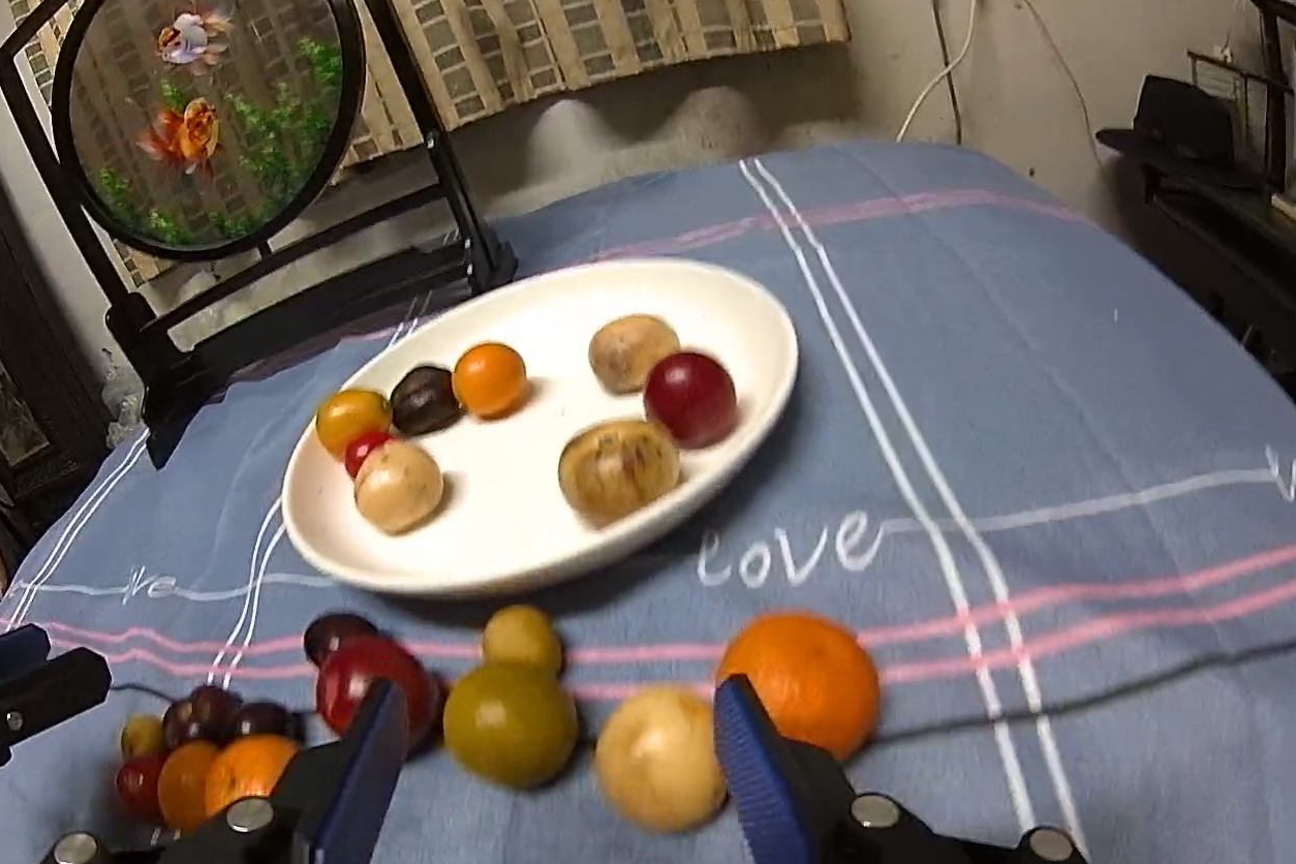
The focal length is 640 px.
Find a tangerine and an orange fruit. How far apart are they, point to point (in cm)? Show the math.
Tangerine: pixel (489, 377), depth ≈ 30.7 cm
Orange fruit: pixel (805, 667), depth ≈ 14.4 cm
Difference across the image ≈ 14.4 cm
Depth difference = 30.7 − 14.4 = 16.3 cm
Distance = √(difference across the image² + depth difference²) = √(14.4² + 16.3²) = 21.7 cm
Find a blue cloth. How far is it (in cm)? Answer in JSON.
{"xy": [1017, 373], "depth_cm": 21.7}
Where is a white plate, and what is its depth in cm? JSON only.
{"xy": [506, 527], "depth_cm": 26.6}
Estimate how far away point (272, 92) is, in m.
0.355
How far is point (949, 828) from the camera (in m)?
0.126
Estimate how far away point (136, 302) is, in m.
0.484
